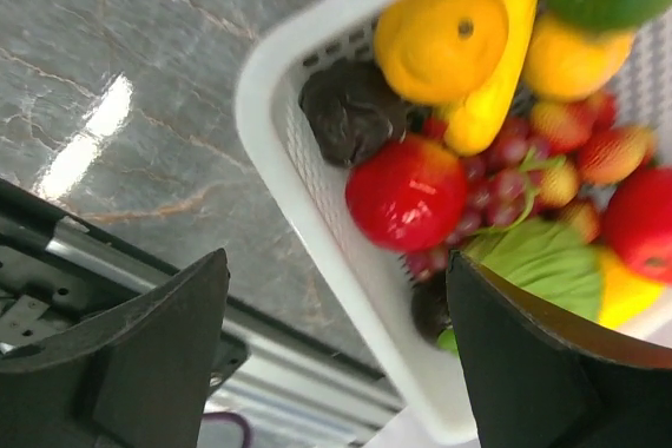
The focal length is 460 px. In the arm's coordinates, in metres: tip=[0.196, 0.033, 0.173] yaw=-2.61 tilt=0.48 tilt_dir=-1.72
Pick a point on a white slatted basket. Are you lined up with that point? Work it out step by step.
White slatted basket: at (667, 86)
Spot straight below the gripper: (292, 183)
Gap right in the picture ≈ 0.255 m
Gap up in the picture ≈ 0.012 m
Picture right, in the arm's axes = (cos(yaw), sin(yaw)) = (cos(-2.61), sin(-2.61)) = (-0.862, -0.507)
Picture up, in the arm's axes = (-sin(yaw), cos(yaw)) = (0.507, -0.862)
Move = gap right · picture right + gap up · picture up = 0.255 · (-0.862, -0.507) + 0.012 · (0.507, -0.862) = (-0.214, -0.140) m
New position = tip + move = (0.196, 0.033) + (-0.214, -0.140) = (-0.018, -0.107) m
Distance to move = √((-0.214)² + (-0.140)²) = 0.256 m
Lined up (within 0.02 m)? 0.256 ≥ 0.02, so no
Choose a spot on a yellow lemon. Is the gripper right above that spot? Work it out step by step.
Yellow lemon: at (571, 63)
Spot straight below the gripper: (292, 183)
Gap right in the picture ≈ 0.179 m
Gap up in the picture ≈ 0.030 m
Picture right, in the arm's axes = (cos(yaw), sin(yaw)) = (cos(-2.61), sin(-2.61)) = (-0.862, -0.507)
Picture up, in the arm's axes = (-sin(yaw), cos(yaw)) = (0.507, -0.862)
Move = gap right · picture right + gap up · picture up = 0.179 · (-0.862, -0.507) + 0.030 · (0.507, -0.862) = (-0.139, -0.117) m
New position = tip + move = (0.196, 0.033) + (-0.139, -0.117) = (0.057, -0.084) m
Distance to move = √((-0.139)² + (-0.117)²) = 0.182 m
Lined up (within 0.02 m)? 0.182 ≥ 0.02, so no
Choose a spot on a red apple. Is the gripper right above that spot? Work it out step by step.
Red apple: at (663, 218)
Spot straight below the gripper: (292, 183)
Gap right in the picture ≈ 0.231 m
Gap up in the picture ≈ -0.057 m
Picture right, in the arm's axes = (cos(yaw), sin(yaw)) = (cos(-2.61), sin(-2.61)) = (-0.862, -0.507)
Picture up, in the arm's axes = (-sin(yaw), cos(yaw)) = (0.507, -0.862)
Move = gap right · picture right + gap up · picture up = 0.231 · (-0.862, -0.507) + (-0.057) · (0.507, -0.862) = (-0.228, -0.068) m
New position = tip + move = (0.196, 0.033) + (-0.228, -0.068) = (-0.032, -0.035) m
Distance to move = √((-0.228)² + (-0.068)²) = 0.238 m
Lined up (within 0.02 m)? 0.238 ≥ 0.02, so no
